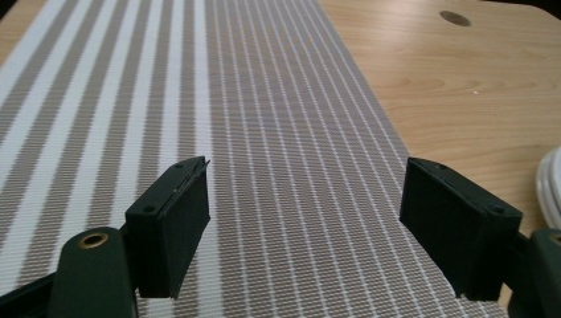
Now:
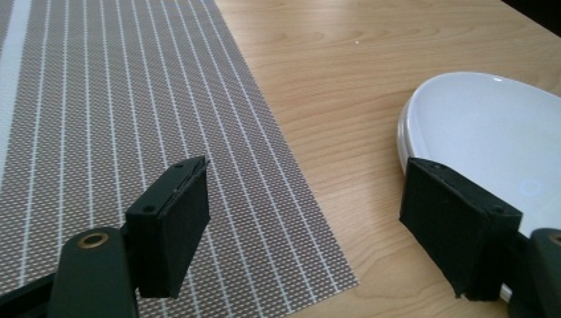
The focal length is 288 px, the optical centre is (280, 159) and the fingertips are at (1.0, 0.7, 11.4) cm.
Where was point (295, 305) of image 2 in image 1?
out of view
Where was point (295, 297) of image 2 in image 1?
out of view
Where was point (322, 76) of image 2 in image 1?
[447, 123]
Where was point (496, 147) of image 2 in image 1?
out of view
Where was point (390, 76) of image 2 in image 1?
[513, 129]
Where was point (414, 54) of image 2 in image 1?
[534, 109]
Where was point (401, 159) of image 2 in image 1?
[545, 212]
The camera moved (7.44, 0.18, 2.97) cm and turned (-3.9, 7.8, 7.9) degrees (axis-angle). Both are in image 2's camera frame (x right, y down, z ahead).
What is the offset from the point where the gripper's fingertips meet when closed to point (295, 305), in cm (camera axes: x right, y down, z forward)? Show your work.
In image 1: out of view, so can't triangulate
Estimated depth: about 13.2 cm
Right of the camera = (x - centre x) * depth / focal length = (295 - 280) * 13.2 / 288 = 0.7 cm
Down from the camera = (y - centre y) * depth / focal length = (305 - 159) * 13.2 / 288 = 6.7 cm
Offset = (right, down, depth) - fingertips = (0.7, 6.7, 13.2) - (1.0, 0.7, 11.4) = (-0.3, 6.0, 1.8) cm
If I closed now, would that point be between the fingertips? no
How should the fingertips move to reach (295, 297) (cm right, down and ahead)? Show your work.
In image 1: out of view, so can't triangulate
Estimated depth: about 13.4 cm
Right of the camera = (x - centre x) * depth / focal length = (295 - 280) * 13.4 / 288 = 0.7 cm
Down from the camera = (y - centre y) * depth / focal length = (297 - 159) * 13.4 / 288 = 6.4 cm
Offset = (right, down, depth) - fingertips = (0.7, 6.4, 13.4) - (1.0, 0.7, 11.4) = (-0.3, 5.7, 2.0) cm
If I closed now, would that point be between the fingertips? no
